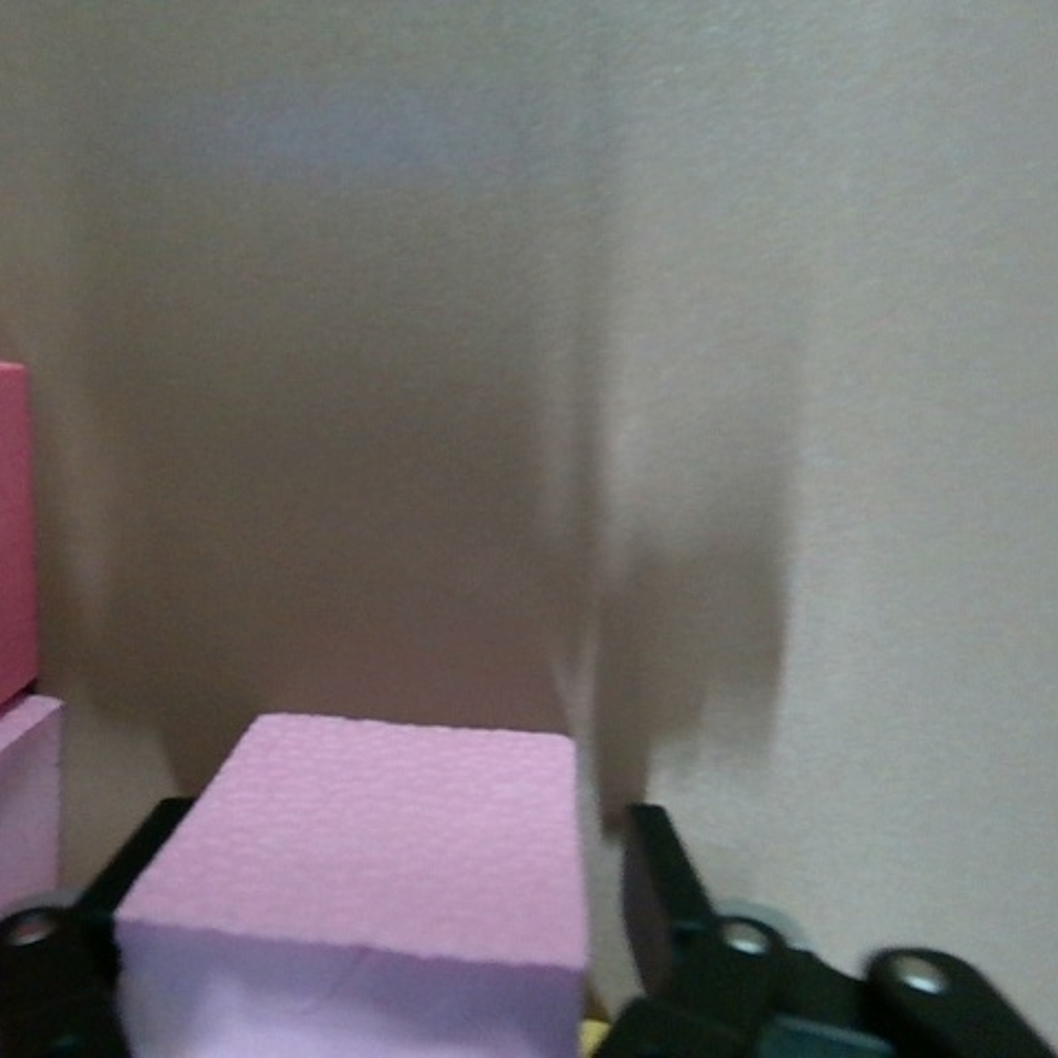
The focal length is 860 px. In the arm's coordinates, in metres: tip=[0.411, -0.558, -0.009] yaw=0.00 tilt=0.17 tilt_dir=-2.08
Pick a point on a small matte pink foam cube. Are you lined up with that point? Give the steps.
Small matte pink foam cube: at (364, 891)
Spot straight below the gripper: (413, 861)
Error right in the picture ≈ 0.001 m
Error up in the picture ≈ 0.028 m, ignoring height (the point only appears below the landing spot because of the viewpoint)
Picture right, in the arm's axes = (cos(yaw), sin(yaw)) = (cos(0.00), sin(0.00)) = (1.000, 0.000)
Picture up, in the arm's axes = (-sin(yaw), cos(yaw)) = (0.000, 1.000)
Move = error right × picture right + error up × picture up = 0.001 × (1.000, 0.000) + 0.028 × (0.000, 1.000) = (0.001, 0.028) m
New position = tip + move = (0.411, -0.558) + (0.001, 0.028) = (0.412, -0.530) m
Distance to move = √(0.001² + 0.028²) = 0.028 m
Lined up (within 0.02 m)? 0.028 ≥ 0.02, so no
